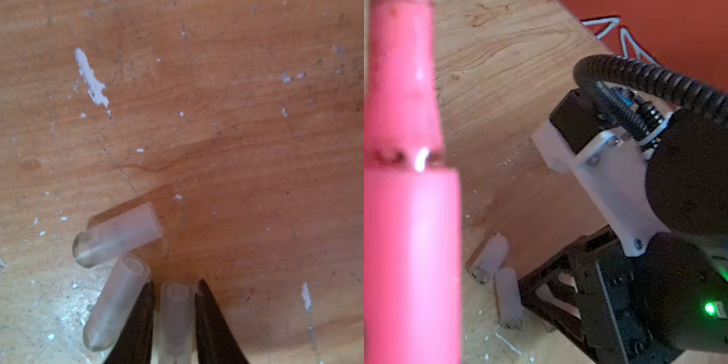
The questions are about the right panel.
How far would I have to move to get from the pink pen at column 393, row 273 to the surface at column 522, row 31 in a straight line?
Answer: ~56.5 centimeters
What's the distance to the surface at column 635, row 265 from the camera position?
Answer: ~31.1 centimeters
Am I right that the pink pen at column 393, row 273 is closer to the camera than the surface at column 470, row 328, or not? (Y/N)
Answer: Y
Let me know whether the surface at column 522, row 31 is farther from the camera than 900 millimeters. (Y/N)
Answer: N
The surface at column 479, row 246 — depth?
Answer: ~38.9 centimeters
